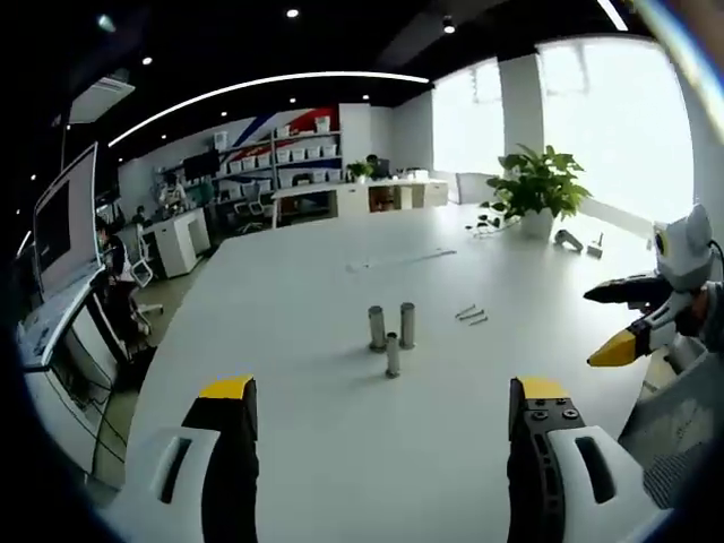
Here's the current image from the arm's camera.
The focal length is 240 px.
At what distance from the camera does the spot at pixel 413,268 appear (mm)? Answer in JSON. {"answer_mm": 560}
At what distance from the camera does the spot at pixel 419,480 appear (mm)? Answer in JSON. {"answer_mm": 157}
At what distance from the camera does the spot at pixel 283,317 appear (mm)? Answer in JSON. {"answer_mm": 400}
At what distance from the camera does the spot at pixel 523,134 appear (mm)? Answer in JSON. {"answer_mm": 2031}
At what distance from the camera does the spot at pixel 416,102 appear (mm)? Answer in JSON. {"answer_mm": 4013}
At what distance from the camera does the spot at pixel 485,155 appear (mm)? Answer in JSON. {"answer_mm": 2877}
